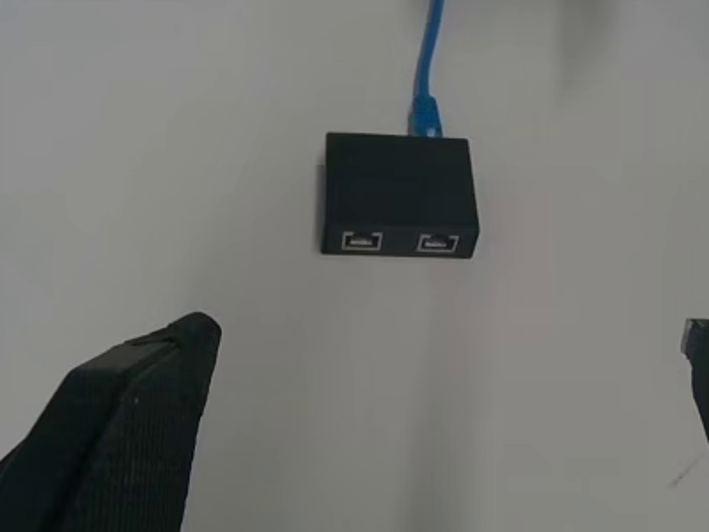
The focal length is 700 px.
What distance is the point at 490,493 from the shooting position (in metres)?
0.205

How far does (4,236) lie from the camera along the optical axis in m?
0.240

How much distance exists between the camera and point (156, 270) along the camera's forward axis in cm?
23.5

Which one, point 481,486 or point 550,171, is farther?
point 550,171

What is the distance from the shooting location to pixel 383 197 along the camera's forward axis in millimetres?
239

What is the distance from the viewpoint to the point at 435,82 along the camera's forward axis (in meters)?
0.291

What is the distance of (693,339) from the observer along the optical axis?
0.325 feet

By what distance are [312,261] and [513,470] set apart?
9.5 centimetres

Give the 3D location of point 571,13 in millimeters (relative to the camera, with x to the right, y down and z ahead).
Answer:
(103, -120, 327)

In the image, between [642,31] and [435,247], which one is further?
[642,31]

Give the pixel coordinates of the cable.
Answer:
(433, 29)

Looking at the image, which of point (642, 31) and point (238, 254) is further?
point (642, 31)

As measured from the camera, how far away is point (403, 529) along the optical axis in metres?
0.197

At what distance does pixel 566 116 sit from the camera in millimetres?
287

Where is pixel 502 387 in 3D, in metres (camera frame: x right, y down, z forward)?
(0.047, 0.039, 0.222)

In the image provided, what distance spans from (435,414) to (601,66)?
185mm

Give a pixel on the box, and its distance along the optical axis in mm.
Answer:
[401,192], 240 mm

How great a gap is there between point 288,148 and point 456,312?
9.0 centimetres

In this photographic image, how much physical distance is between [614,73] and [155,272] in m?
0.213
